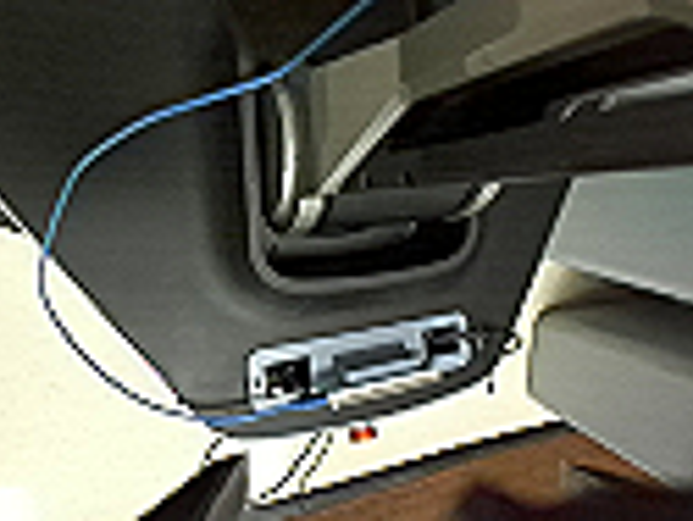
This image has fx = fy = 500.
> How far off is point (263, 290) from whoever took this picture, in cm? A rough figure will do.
Roughly 41 centimetres.
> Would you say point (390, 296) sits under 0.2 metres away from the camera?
Nope.
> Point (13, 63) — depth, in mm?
Roughly 330 millimetres.
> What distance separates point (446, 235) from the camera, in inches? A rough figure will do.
Roughly 20 inches.
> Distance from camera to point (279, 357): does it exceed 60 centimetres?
Nope.
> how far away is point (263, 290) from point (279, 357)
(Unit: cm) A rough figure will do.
Roughly 6 centimetres.
